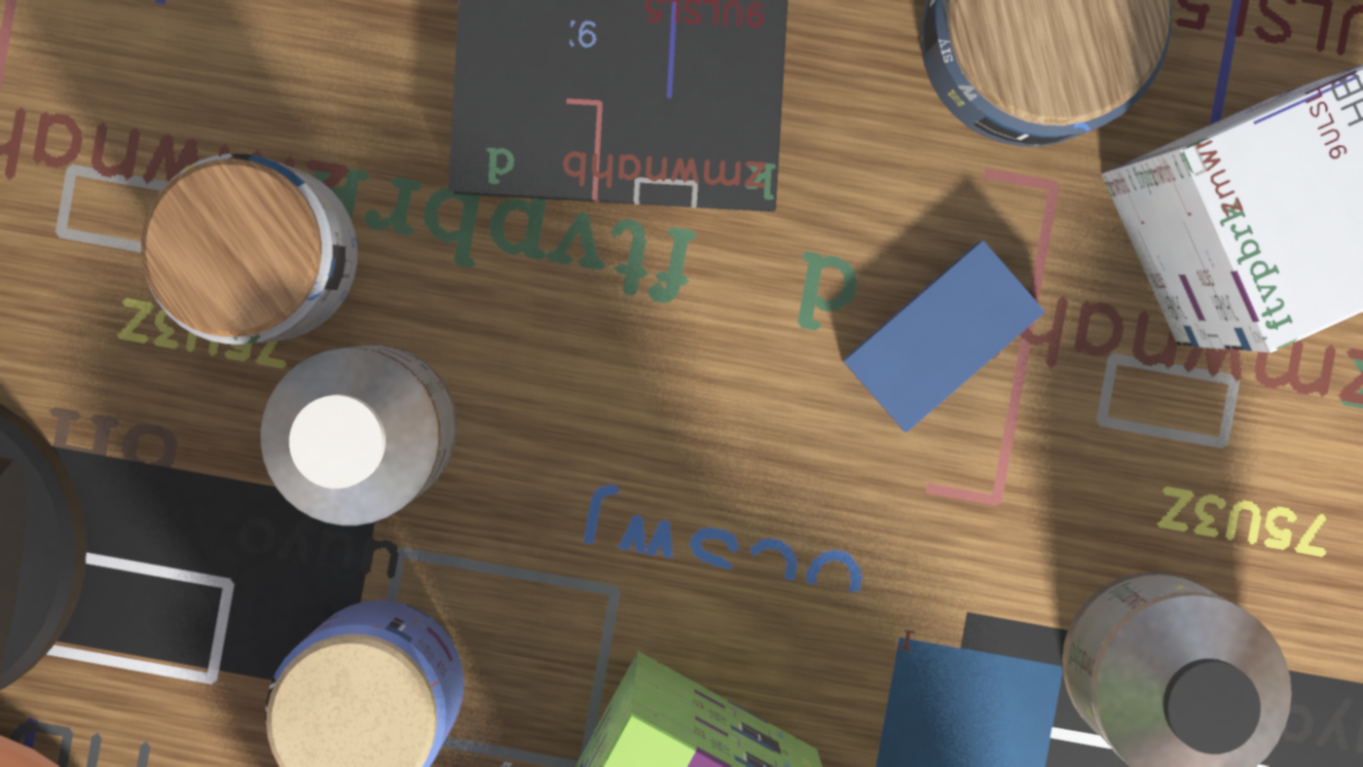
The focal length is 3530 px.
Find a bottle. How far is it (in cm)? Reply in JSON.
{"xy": [1176, 675], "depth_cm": 115.2}
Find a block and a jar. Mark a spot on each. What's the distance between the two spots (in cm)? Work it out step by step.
Block: pixel (943, 336), depth ≈ 126.9 cm
Jar: pixel (366, 691), depth ≈ 117.0 cm
Gap across the image ≈ 23.2 cm
Depth gap = 126.9 - 117.0 = 9.9 cm
Straight-line distance = √(gap across the image² + depth gap²) = √(23.2² + 9.9²) = 25.2 cm
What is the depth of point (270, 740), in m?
1.171
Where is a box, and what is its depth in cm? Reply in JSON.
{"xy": [1254, 219], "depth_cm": 108.7}
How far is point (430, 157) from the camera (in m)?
1.291
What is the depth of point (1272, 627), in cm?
129.5
